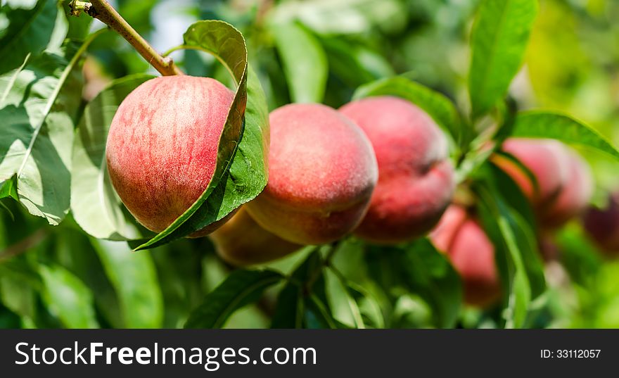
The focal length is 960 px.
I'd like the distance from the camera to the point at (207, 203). 38.7 cm
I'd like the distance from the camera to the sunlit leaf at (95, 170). 47.6 cm
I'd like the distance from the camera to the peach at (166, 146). 40.6 cm
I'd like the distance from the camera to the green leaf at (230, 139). 39.3 cm
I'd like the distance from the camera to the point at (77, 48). 48.6 cm
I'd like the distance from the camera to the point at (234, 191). 39.6 cm
